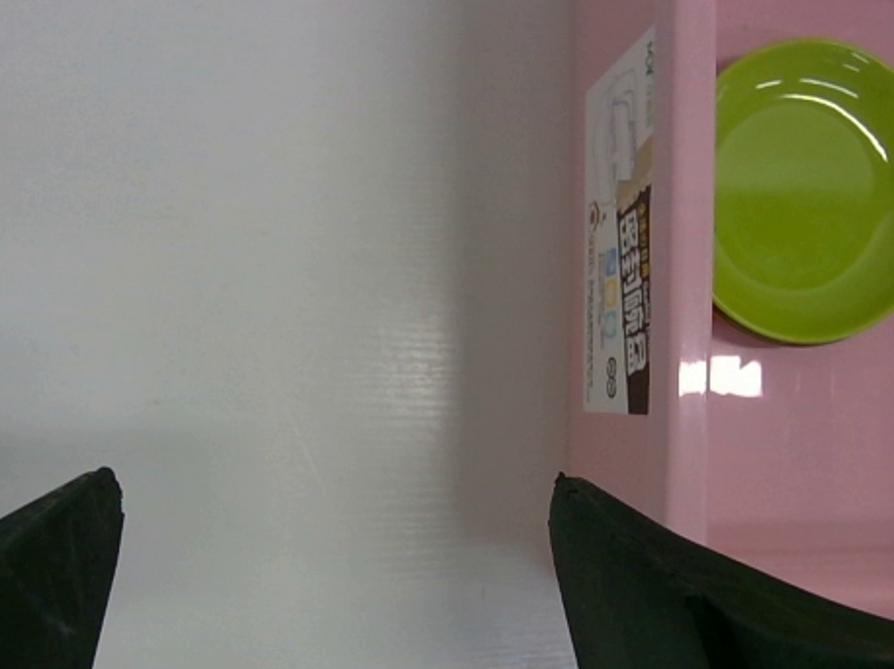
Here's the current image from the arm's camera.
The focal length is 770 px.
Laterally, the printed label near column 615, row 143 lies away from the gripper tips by 11.2 cm to the right.
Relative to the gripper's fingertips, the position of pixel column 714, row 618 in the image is lower.
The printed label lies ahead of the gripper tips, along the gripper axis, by 21.1 cm.
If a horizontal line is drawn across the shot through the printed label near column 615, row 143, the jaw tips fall below it.
